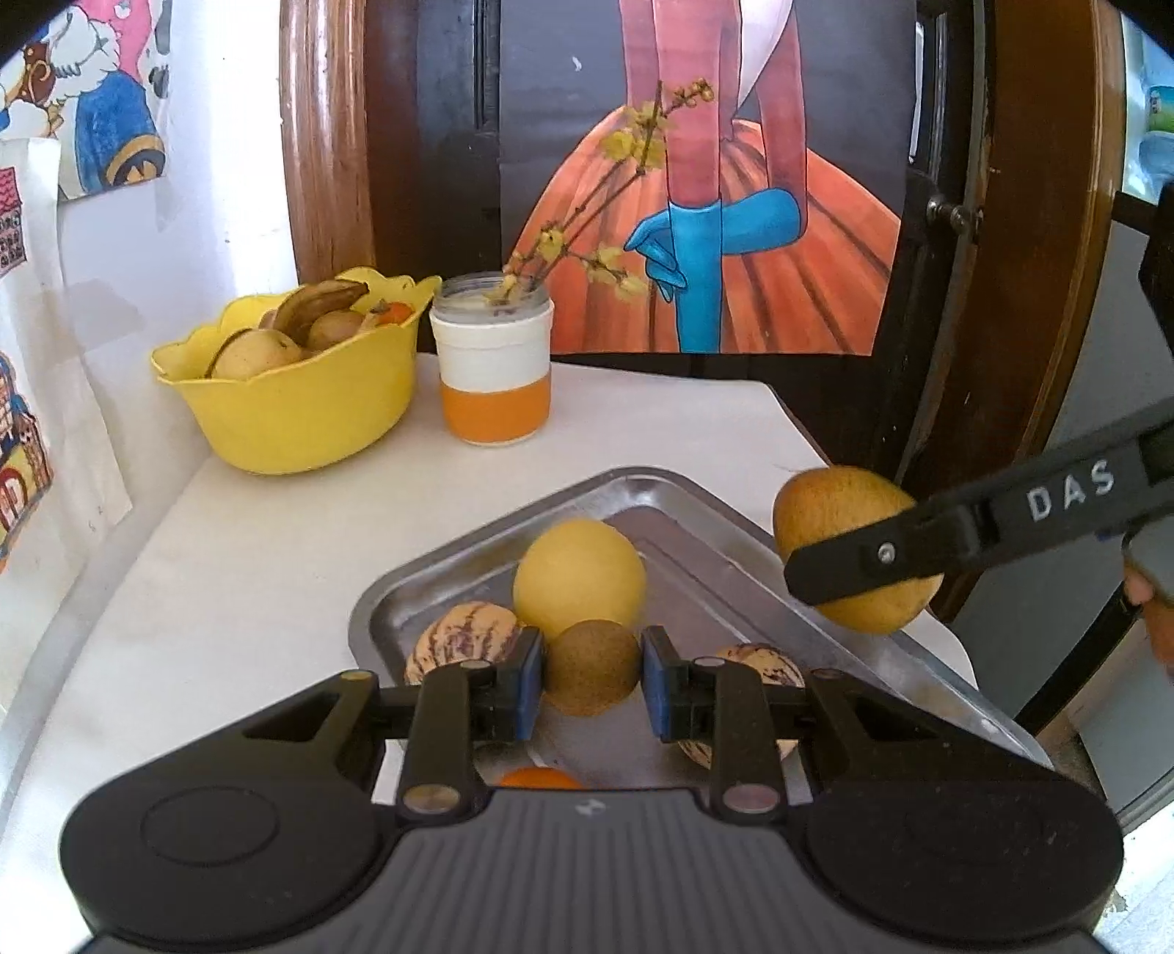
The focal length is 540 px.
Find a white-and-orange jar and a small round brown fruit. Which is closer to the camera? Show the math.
White-and-orange jar: pixel (494, 368), depth ≈ 32.6 cm
Small round brown fruit: pixel (591, 677), depth ≈ 13.4 cm
Compare the depths: 13.4 < 32.6
Closer: small round brown fruit
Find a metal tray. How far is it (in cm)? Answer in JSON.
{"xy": [661, 489], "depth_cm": 30.7}
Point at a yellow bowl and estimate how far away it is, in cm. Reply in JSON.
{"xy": [294, 412], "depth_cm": 27.9}
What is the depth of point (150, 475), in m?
0.280
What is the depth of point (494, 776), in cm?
18.4
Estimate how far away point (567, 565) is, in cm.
21.0
